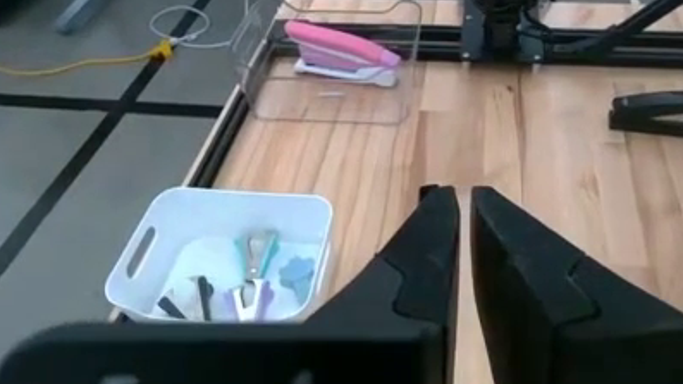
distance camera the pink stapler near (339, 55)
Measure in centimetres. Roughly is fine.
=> 82 cm
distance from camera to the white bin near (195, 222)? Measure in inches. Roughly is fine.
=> 24 in
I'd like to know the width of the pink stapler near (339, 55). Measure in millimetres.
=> 69 mm
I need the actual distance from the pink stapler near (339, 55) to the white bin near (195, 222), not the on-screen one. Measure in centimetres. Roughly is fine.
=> 32 cm
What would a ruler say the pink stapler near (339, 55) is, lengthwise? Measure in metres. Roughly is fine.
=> 0.15 m
